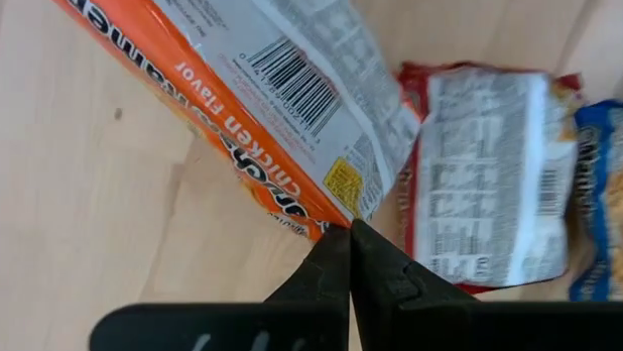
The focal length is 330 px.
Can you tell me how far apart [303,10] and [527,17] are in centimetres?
14.6

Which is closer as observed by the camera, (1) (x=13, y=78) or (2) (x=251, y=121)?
(2) (x=251, y=121)

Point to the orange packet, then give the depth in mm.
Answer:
[266,107], 91 mm

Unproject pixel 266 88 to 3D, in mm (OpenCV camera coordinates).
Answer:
(-13, -25, 93)

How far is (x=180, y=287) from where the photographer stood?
0.609 ft

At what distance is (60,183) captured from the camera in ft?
0.55

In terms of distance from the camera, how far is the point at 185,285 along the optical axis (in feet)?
0.61

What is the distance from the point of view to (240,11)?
0.10 metres

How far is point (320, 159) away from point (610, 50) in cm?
21.5

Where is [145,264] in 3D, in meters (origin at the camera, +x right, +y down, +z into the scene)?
(-0.091, 0.049, 0.180)

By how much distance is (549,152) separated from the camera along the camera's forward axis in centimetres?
16.7

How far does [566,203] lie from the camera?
173 mm

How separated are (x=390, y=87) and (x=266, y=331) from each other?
0.14 m

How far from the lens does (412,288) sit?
60 millimetres

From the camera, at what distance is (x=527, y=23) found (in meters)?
0.18

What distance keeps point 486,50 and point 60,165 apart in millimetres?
235

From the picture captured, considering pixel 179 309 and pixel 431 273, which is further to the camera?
pixel 431 273

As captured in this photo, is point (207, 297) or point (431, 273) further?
point (207, 297)

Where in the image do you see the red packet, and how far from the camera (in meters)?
(487, 187), 0.164 meters
